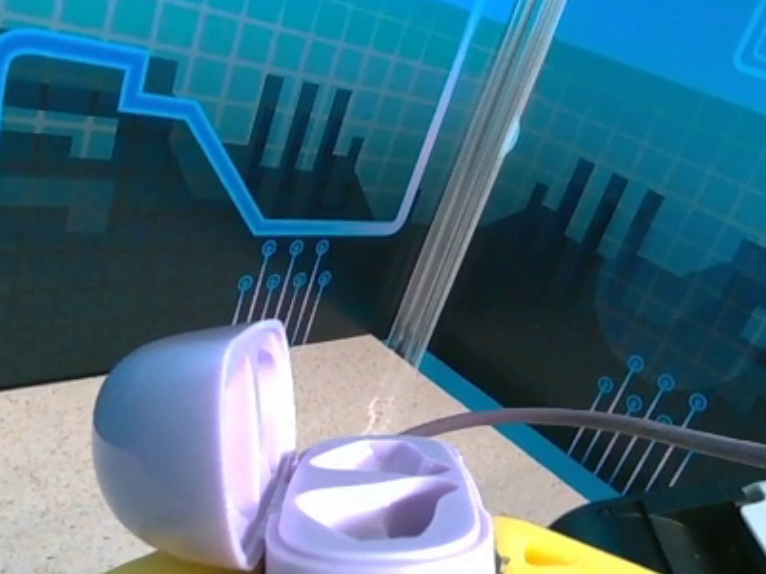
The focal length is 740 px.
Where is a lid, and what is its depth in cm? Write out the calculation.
Pixel: (195, 410)
Edge pixels: (194, 334), (194, 561)
Apparent size = 561 - 334 = 227 px
Actual size ≈ 2.1 cm
Depth = focal length * actual size / apparent size = 740 * 2.1 / 227 = 6.8 cm
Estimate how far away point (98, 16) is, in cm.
52.9
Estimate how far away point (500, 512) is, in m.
0.687
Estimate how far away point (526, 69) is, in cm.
84.1
